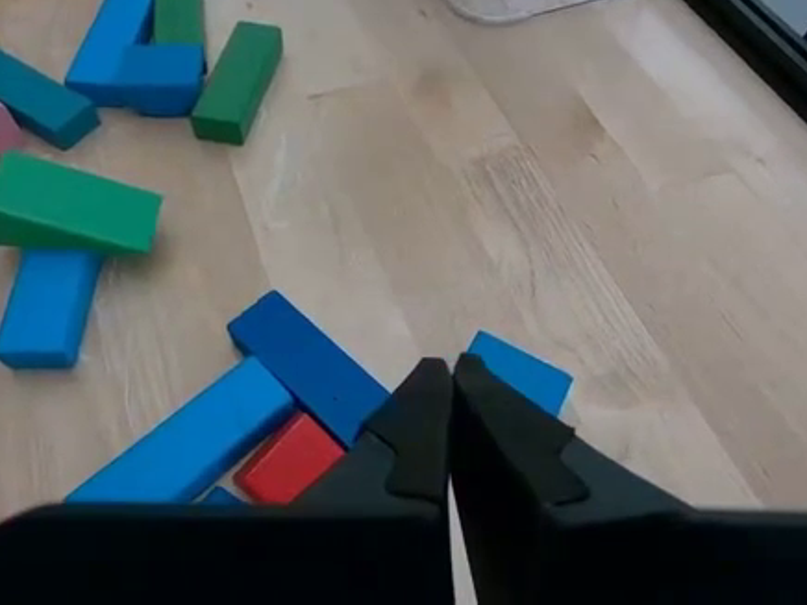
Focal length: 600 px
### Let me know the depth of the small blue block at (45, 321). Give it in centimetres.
21.9 centimetres

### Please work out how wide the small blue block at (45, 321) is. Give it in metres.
0.028 metres

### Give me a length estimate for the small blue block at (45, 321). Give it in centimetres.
4.6 centimetres

